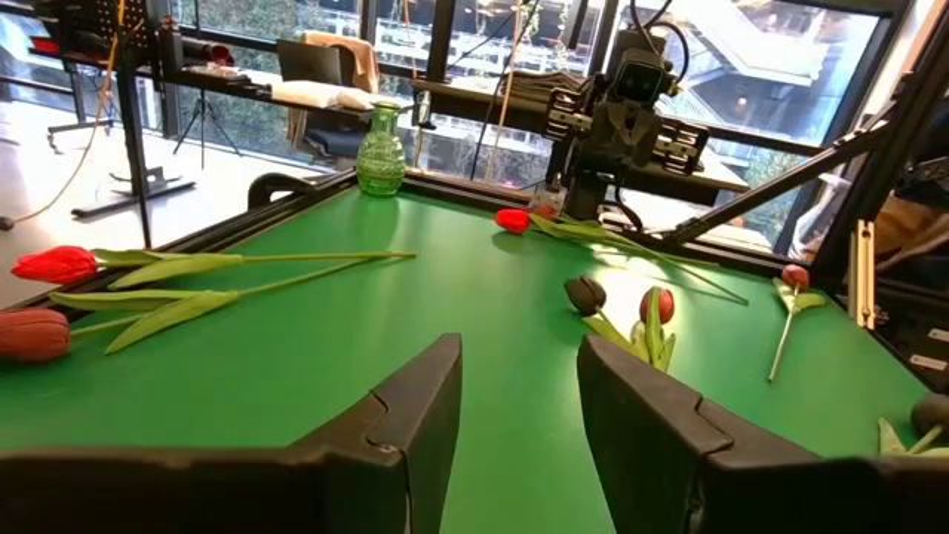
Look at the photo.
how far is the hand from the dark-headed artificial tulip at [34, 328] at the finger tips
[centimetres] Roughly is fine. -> 33
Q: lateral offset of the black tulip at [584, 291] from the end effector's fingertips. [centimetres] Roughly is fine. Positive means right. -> +10
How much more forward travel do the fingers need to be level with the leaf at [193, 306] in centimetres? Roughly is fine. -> 24
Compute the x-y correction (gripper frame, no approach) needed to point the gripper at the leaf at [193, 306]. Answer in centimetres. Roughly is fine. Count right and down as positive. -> (-23, +9)
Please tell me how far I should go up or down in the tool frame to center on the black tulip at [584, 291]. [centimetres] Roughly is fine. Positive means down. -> +13
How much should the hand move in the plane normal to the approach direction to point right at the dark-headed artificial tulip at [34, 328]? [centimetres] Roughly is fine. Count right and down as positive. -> (-28, +7)
